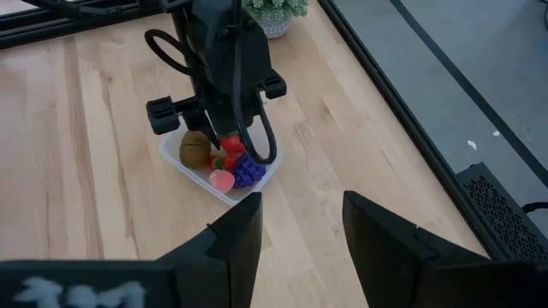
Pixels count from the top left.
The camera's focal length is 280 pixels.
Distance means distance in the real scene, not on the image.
1. Point 294,163 and point 481,105: distance?
164.6 centimeters
2. Depth-wise, point 175,201 or point 481,105: which comes first?
Point 175,201
3. Of point 461,133 and point 294,163, which lies nearer to the camera?
Point 294,163
4. Tell me the distance between the camera and point 481,223.
42.6 centimeters
5. Where along the depth axis is point 535,139, counting from the camera?
150.1 centimeters
6. Can you tell how far point 156,14 is from the camera?
61.5 centimeters
